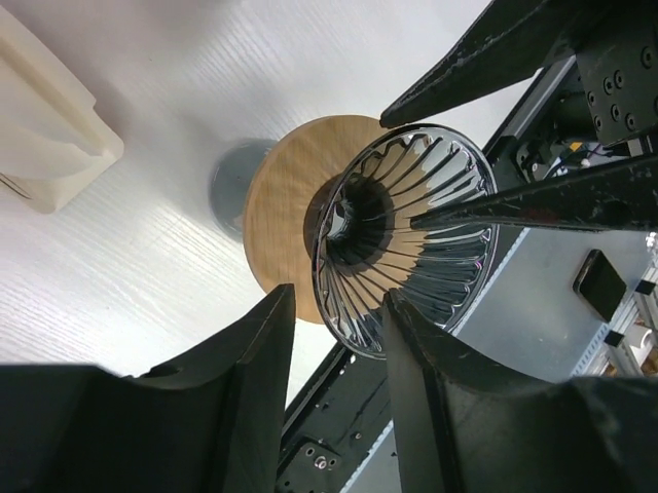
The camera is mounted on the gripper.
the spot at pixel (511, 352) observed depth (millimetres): 608
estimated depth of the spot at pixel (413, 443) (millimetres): 83
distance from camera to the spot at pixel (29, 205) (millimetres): 256
